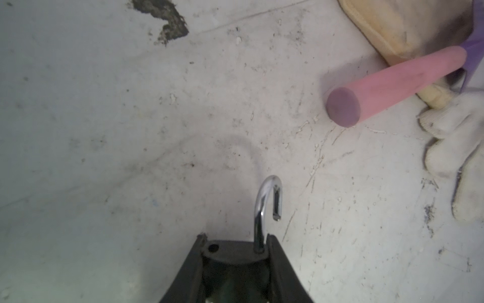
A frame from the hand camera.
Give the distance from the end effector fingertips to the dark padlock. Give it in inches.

0.9 inches

